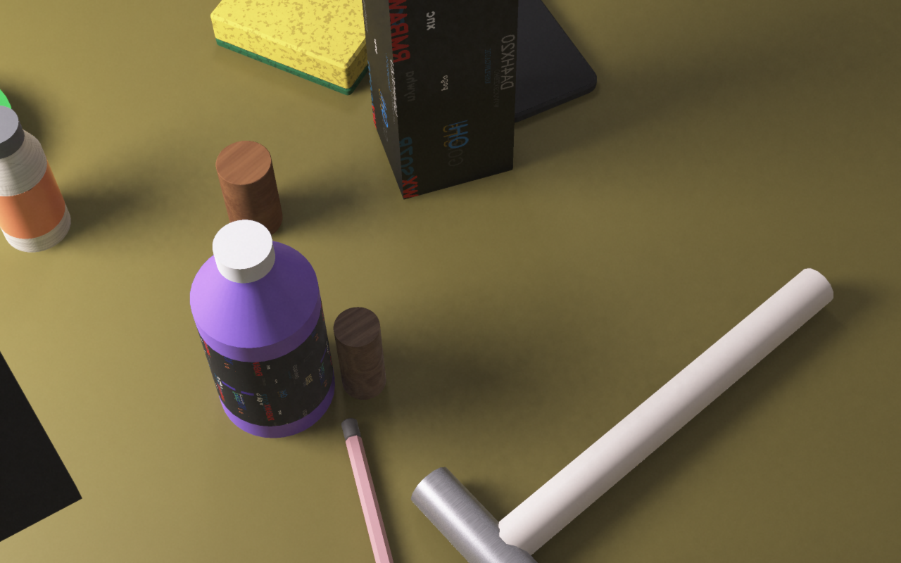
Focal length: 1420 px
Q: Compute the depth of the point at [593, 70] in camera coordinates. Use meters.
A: 0.958
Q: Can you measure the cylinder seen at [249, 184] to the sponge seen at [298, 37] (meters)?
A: 0.147
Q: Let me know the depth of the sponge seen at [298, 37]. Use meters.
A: 0.948
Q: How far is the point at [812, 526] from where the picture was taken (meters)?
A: 0.784
